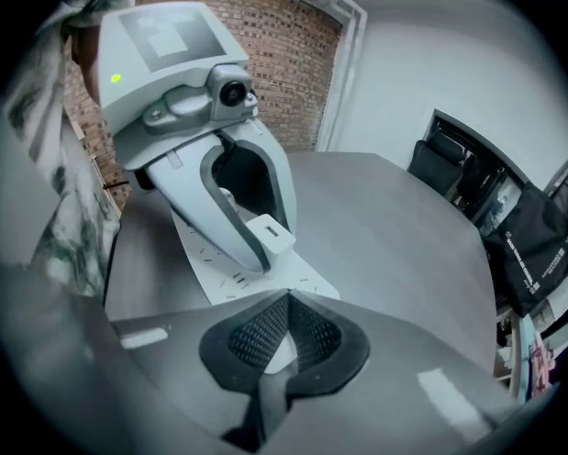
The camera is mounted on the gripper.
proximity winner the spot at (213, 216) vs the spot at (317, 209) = spot at (213, 216)
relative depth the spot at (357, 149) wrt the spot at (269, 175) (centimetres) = 121.6
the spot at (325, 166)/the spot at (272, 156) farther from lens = spot at (325, 166)
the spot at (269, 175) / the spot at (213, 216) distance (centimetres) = 5.7
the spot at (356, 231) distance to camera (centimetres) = 17.9
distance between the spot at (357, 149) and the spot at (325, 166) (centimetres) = 142.3
